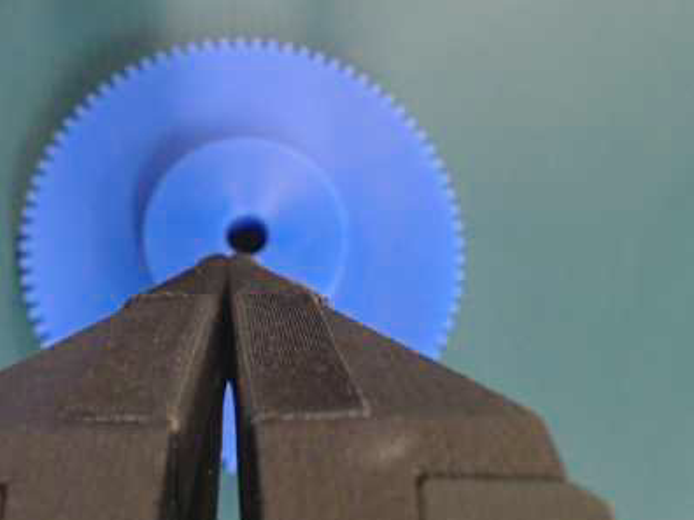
Query: Tell me how far into the scene the small gear seen at (239, 202) sits, measured from the camera.
Result: 0.30 m
Query: Find the distance between point (176, 39) and the camera.
Result: 0.34 m
Query: How far into the scene is point (305, 470), counting from the camera?
Result: 0.09 m
Query: Roughly how far is point (176, 39) from the small gear seen at (239, 202) in the actual scene?
Result: 0.07 m
Query: Measure the straight-line distance from point (127, 321) to point (405, 154).
Result: 0.21 m
